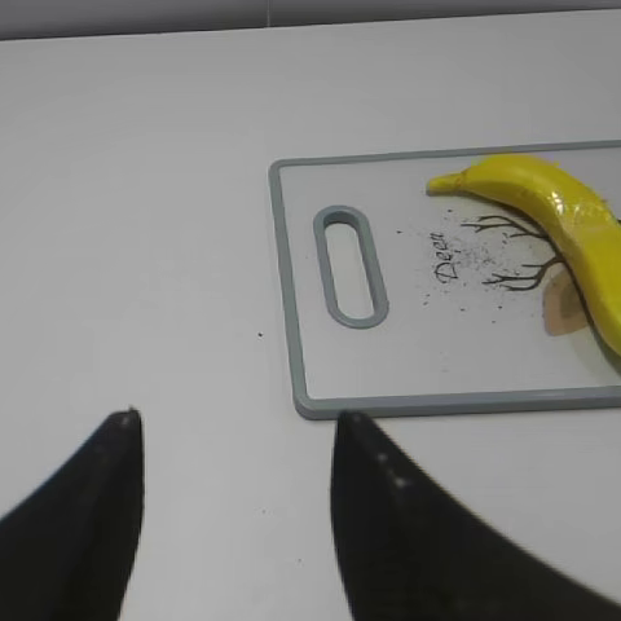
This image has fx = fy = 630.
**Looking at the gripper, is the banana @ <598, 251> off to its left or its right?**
Right

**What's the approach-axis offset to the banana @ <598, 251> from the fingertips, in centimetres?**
28.0 centimetres

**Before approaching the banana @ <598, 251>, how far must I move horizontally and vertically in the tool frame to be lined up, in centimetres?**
22.6 centimetres to the right, 4.3 centimetres down

